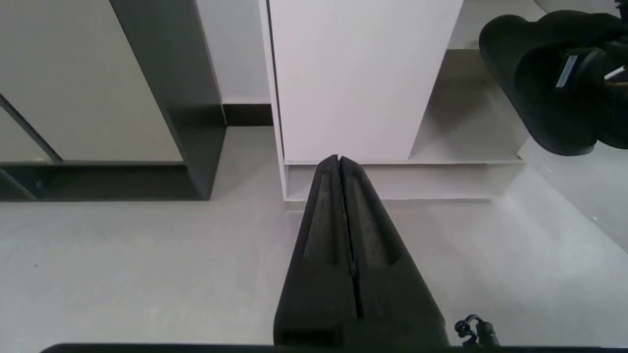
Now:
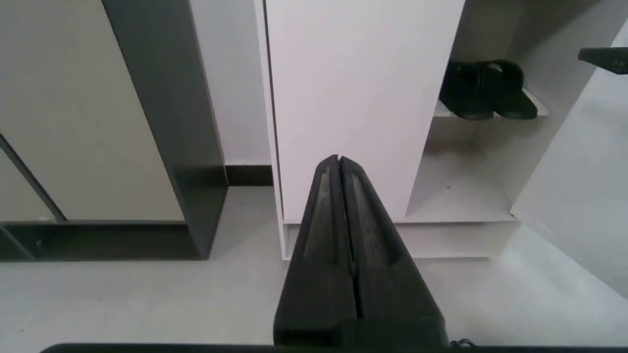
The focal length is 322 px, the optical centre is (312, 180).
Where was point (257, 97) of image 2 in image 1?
[254, 28]
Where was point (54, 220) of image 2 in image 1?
[50, 160]
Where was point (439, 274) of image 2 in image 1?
[437, 215]
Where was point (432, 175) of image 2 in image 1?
[438, 115]
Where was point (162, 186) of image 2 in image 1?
[157, 126]
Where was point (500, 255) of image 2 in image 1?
[502, 197]
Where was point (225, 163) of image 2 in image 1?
[222, 101]
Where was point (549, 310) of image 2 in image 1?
[543, 250]
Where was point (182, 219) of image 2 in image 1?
[180, 159]
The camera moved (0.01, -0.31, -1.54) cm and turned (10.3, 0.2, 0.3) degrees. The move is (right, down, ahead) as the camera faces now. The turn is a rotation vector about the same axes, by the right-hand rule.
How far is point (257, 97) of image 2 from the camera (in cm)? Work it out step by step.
Match in image 1: (254, 28)
Lens distortion: small
Without the rotation = (254, 28) rotated by (-10.3, -0.2, -0.3) degrees = (256, 94)
Shift in y = 94 - 97 = -3 px, too small to triangulate
Depth by eye ≈ 71.2 cm
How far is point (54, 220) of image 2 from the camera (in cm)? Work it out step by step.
Match in image 1: (50, 160)
Lens distortion: small
Without the rotation = (50, 160) rotated by (-10.3, -0.2, -0.3) degrees = (47, 220)
Shift in x = 47 - 54 = -7 px, too small to triangulate
Depth by eye ≈ 58.2 cm
